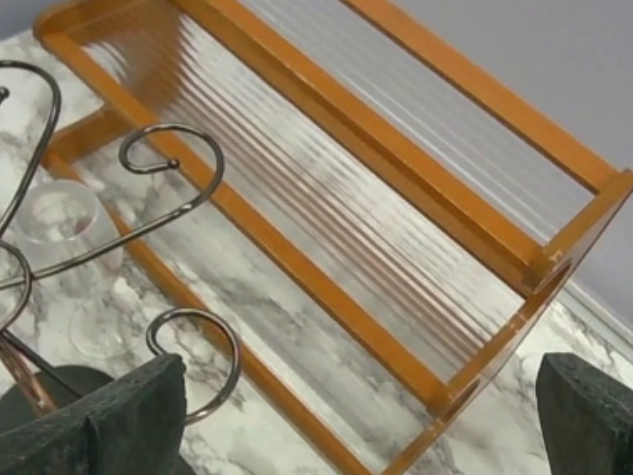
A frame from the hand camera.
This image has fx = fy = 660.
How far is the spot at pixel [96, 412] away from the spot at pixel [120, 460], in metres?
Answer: About 0.011 m
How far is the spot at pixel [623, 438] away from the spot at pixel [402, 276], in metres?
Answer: About 0.601 m
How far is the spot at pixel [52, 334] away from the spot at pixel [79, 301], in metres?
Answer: About 0.040 m
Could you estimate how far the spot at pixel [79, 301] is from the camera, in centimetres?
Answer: About 65.5 cm
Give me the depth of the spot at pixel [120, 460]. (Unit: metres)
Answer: About 0.112 m
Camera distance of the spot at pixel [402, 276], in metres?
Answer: About 0.691 m
